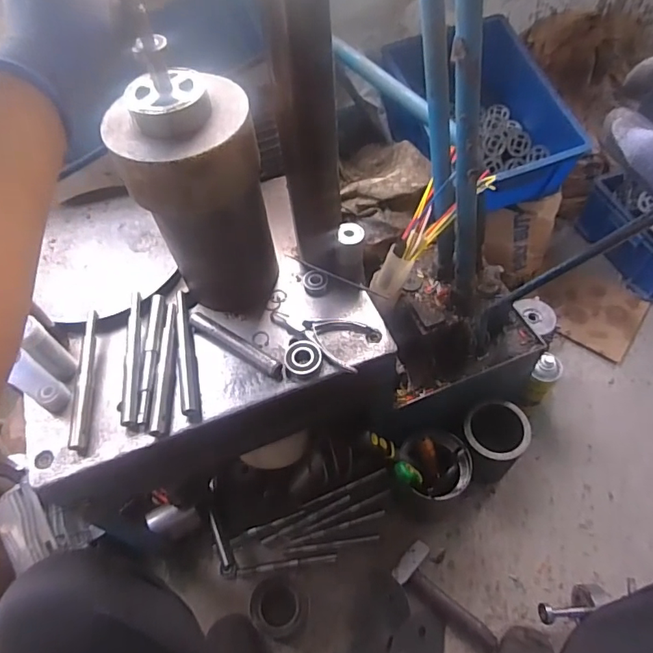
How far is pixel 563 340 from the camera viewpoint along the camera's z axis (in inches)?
43.84

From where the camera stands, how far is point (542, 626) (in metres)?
0.791

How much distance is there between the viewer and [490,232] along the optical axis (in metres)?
1.103

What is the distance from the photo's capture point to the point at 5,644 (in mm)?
441

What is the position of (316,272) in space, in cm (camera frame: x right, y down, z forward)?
(-1.5, -7.4, 67.7)

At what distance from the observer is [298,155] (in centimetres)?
54.0

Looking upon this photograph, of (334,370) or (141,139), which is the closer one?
(141,139)

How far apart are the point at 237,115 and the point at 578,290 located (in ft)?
3.322

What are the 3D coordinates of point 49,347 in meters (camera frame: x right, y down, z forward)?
(-0.328, 0.026, 0.577)

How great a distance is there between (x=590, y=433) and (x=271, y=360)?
0.743 m

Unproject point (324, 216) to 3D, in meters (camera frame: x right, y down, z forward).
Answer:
(-0.003, -0.136, 0.608)

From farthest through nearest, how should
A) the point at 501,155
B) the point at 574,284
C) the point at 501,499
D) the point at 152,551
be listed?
the point at 574,284 > the point at 501,155 > the point at 501,499 > the point at 152,551

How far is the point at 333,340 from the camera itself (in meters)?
0.630

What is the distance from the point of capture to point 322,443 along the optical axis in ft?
2.861

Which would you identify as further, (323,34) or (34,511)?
(34,511)

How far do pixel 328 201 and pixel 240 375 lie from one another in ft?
0.792

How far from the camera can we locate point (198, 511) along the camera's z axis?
887 mm

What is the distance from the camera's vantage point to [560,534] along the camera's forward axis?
885 mm

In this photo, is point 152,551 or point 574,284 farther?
point 574,284

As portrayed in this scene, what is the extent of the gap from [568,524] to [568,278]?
603mm

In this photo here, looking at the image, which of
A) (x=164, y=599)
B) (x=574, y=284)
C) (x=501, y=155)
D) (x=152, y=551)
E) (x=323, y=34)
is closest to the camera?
(x=323, y=34)

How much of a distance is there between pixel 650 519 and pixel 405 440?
0.492 meters

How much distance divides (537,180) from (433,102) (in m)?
0.513
